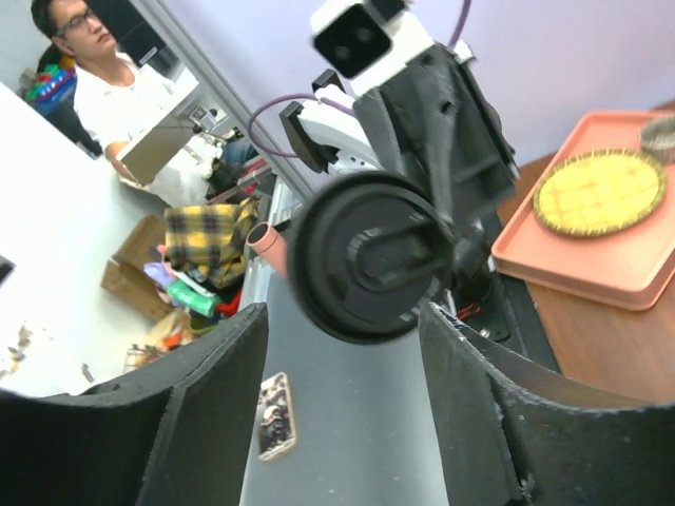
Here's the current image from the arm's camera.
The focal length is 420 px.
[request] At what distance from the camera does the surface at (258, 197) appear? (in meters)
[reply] Approximately 1.359 m
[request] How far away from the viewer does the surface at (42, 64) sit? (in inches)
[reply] Approximately 97.7 in
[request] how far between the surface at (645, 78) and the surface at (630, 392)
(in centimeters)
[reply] Approximately 55.9 cm
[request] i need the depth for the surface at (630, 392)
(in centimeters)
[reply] Approximately 48.5 cm
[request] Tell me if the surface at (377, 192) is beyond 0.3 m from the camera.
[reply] No
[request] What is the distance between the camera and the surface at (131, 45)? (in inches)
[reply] Approximately 34.6 in
